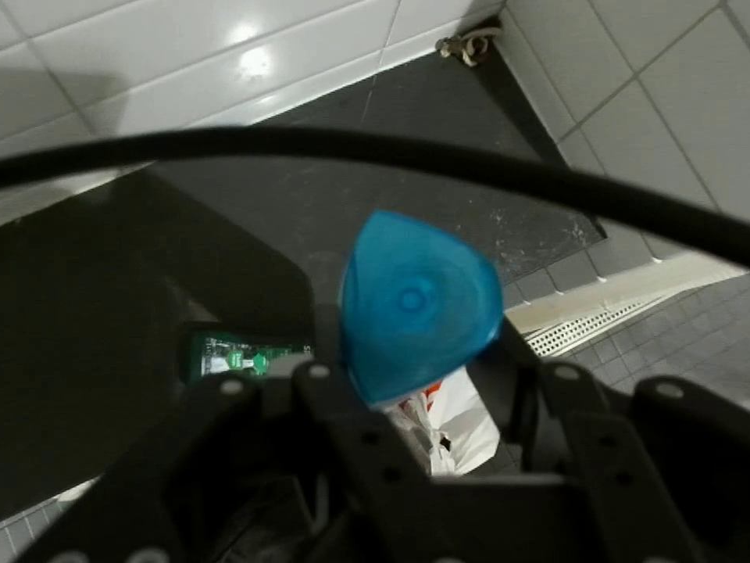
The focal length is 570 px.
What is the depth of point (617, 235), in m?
0.46
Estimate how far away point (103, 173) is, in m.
0.44
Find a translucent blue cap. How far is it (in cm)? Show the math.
Pixel: (423, 313)
Edge pixels: (389, 400), (445, 232)
Size in pixels = sqrt((445 - 389)^2 + (400 - 232)^2) = 177 px
Physical size: about 4.8 cm
Distance from the camera = focal length * physical size / size in pixels = 570 * 4.8 / 177 = 15.5 cm
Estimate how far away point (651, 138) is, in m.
0.39
